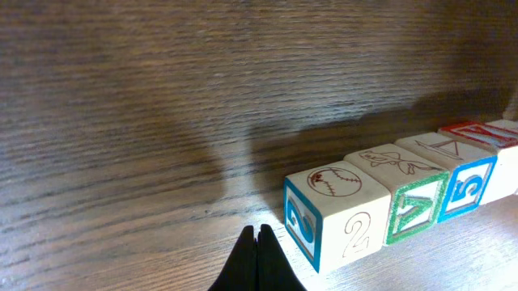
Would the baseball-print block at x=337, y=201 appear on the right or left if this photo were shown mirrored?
left
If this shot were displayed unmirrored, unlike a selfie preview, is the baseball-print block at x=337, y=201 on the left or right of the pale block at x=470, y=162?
left
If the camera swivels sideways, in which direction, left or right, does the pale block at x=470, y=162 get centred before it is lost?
right
